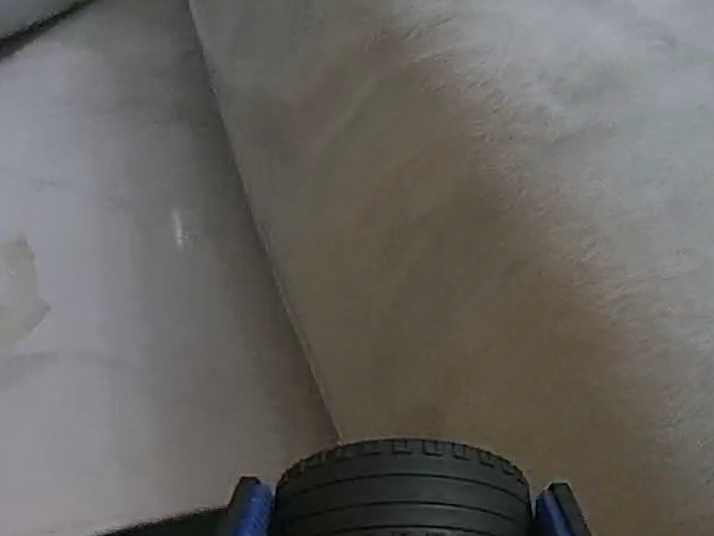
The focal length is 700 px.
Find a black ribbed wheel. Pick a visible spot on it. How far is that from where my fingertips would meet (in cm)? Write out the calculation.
Where the fingertips would meet: pixel (400, 502), depth ≈ 13.1 cm
Black ribbed wheel: pixel (372, 499), depth ≈ 10.5 cm
Forward = object depth - fingertip depth = 10.5 - 13.1 = -2.6 cm
Right of the fingertips ≈ -0.4 cm
Down from the fingertips ≈ -0.7 cm
Distance = √(forward² + right² + down²) = √((-2.6)² + (-0.4)² + (-0.7)²) = 2.7 cm
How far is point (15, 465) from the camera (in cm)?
56.1
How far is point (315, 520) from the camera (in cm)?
10.5
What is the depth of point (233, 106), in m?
0.63
